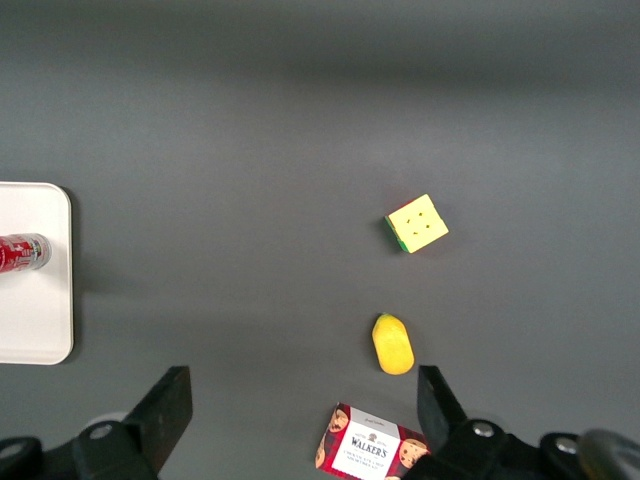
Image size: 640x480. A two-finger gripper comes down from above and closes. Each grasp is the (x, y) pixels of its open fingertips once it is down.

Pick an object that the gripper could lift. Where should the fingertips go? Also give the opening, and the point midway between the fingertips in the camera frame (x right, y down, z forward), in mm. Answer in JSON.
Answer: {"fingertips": [[367, 348], [413, 336]], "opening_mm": 66, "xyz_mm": [92, 141, 535]}

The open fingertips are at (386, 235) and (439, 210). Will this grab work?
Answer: Yes

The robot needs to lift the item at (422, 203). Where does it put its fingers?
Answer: [[388, 238], [438, 208]]

